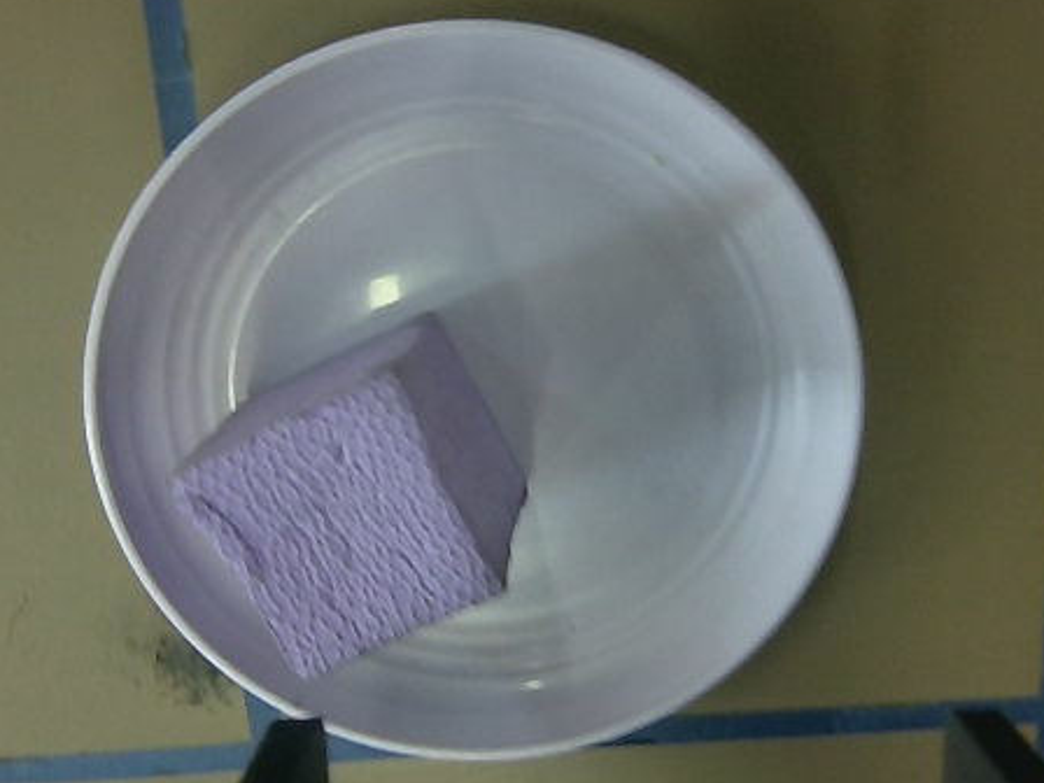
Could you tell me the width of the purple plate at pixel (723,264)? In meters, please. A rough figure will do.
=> 0.20 meters
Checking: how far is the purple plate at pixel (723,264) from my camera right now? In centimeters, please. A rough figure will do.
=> 29 centimeters
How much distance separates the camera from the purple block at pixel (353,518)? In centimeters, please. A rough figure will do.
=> 23 centimeters
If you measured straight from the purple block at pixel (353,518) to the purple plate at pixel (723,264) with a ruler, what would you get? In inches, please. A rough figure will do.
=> 5 inches
